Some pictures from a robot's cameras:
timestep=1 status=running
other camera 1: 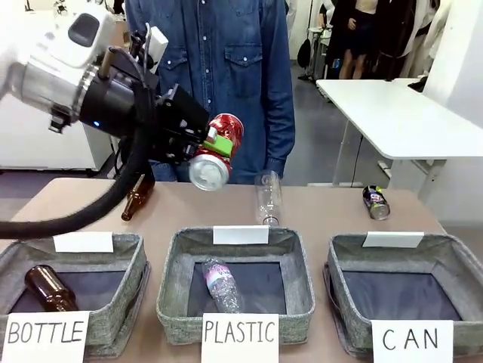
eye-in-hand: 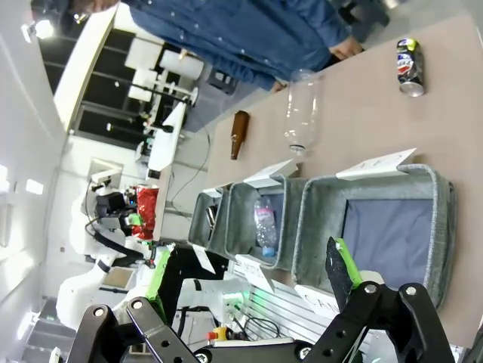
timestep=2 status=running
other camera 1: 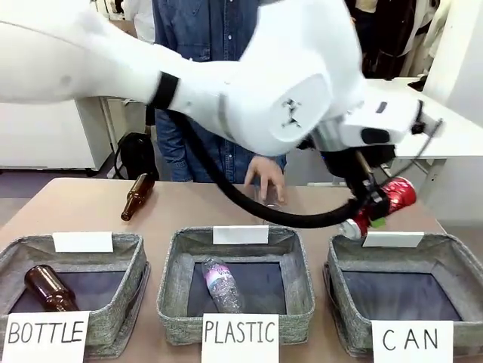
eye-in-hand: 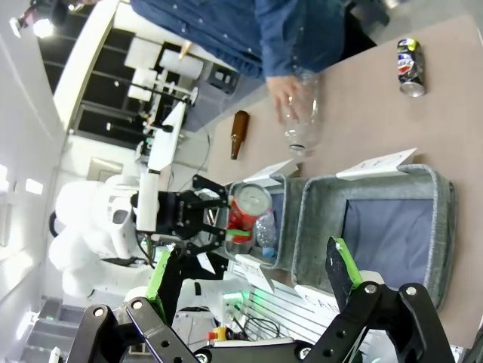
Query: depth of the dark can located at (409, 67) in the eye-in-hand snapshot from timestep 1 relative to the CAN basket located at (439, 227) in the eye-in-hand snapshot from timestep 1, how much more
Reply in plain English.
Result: 12.3 cm, approximately.
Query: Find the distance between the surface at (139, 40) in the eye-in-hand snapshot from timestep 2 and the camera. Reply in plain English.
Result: About 557.2 cm from the camera.
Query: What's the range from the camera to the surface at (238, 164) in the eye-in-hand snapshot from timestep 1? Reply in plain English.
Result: Looks like 106.1 cm.
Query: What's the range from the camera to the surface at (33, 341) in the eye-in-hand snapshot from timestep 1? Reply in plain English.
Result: The surface at (33, 341) in the eye-in-hand snapshot from timestep 1 sits about 281.0 cm away.
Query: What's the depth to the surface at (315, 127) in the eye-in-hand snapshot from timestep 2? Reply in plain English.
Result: About 70.6 cm from the camera.
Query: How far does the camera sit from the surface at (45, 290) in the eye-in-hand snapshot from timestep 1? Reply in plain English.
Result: 459.3 cm, roughly.
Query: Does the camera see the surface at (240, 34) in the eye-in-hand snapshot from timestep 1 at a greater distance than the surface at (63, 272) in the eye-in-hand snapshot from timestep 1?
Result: no
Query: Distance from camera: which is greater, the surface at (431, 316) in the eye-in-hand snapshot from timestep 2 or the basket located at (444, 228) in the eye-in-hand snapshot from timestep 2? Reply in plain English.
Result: Farther: the basket located at (444, 228) in the eye-in-hand snapshot from timestep 2
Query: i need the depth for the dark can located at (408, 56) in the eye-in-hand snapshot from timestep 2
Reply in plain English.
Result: Around 41.9 cm.
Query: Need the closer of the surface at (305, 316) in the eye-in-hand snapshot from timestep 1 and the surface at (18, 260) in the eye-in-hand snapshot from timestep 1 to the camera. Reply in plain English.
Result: The surface at (305, 316) in the eye-in-hand snapshot from timestep 1 is in front.
